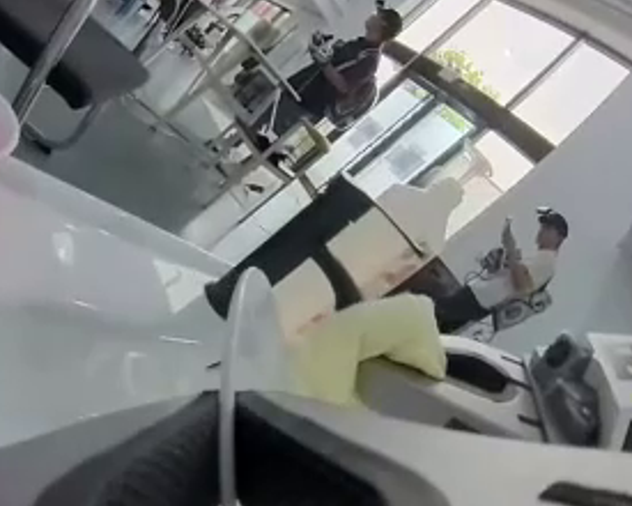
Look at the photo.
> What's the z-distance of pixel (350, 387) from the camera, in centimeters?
The camera is 19.6 centimeters from pixel (350, 387).
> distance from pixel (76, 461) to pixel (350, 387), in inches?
6.2 inches or so.
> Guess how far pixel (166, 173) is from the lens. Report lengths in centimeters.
It's roughly 160.0 centimeters from the lens.
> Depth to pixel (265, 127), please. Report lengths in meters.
The depth is 1.800 meters.
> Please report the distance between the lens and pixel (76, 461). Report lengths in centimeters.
5.7 centimeters.
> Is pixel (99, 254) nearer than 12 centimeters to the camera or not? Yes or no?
No.
